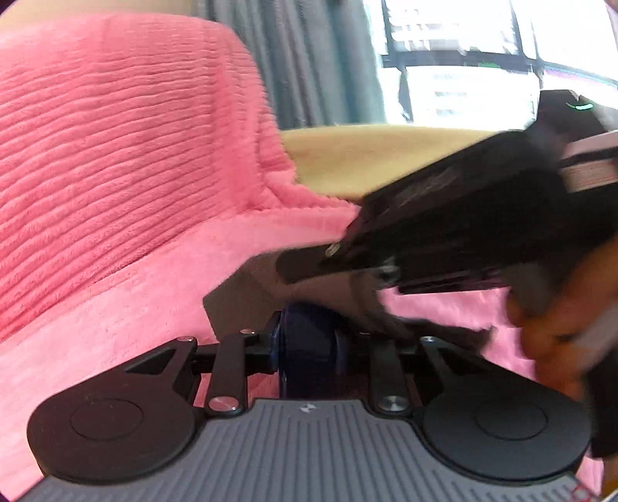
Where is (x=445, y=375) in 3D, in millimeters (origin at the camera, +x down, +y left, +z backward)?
(34, -37, -68)

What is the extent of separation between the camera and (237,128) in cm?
47.4

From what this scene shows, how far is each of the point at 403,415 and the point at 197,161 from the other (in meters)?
0.48

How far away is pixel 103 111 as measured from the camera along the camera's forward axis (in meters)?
0.28

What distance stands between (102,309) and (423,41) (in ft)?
7.29

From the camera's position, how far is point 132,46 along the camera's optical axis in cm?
29.0

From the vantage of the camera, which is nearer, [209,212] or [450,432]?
[450,432]

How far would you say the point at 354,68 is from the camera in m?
0.49

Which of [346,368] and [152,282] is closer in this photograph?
[346,368]

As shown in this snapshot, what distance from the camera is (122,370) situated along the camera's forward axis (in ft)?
0.22

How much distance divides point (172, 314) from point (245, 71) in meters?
0.48

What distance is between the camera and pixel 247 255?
14.29 inches

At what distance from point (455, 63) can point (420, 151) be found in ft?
6.01

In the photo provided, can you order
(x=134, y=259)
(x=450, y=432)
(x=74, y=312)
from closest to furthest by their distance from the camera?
(x=450, y=432)
(x=74, y=312)
(x=134, y=259)

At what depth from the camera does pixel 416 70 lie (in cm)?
176.4

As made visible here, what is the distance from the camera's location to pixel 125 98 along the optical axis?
0.989 feet

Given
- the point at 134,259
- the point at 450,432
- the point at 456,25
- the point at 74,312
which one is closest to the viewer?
the point at 450,432

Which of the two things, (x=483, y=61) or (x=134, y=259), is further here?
(x=483, y=61)

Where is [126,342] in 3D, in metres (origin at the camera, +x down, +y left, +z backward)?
(0.082, 0.167, -0.214)

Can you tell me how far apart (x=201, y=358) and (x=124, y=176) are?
0.35 meters

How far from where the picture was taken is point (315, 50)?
1.616 ft

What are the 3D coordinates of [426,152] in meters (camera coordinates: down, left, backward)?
(-0.154, -0.179, -0.401)

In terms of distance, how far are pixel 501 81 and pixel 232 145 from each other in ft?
7.01
